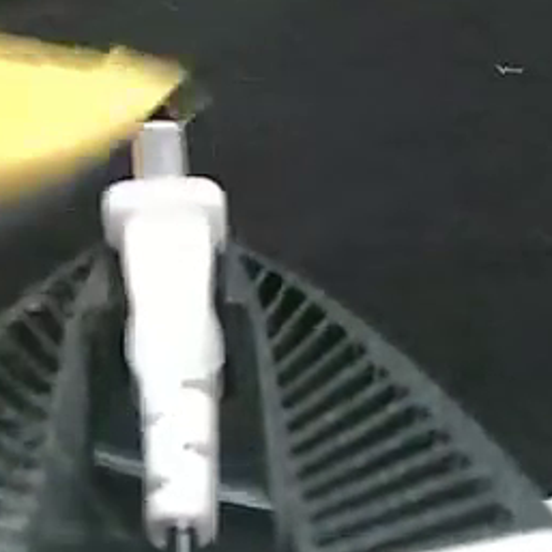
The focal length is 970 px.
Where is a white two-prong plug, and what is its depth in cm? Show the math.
Position in the image: (162, 288)
Endpoints: (164, 123), (164, 546)
Size in the image = 546 - 123 = 423 px
Real size ~ 5.3 cm
Distance from the camera = focal length * real size / size in the image = 970 * 5.3 / 423 = 12.2 cm
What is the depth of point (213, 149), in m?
0.220
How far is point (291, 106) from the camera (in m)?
0.227
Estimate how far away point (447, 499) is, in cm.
8.8
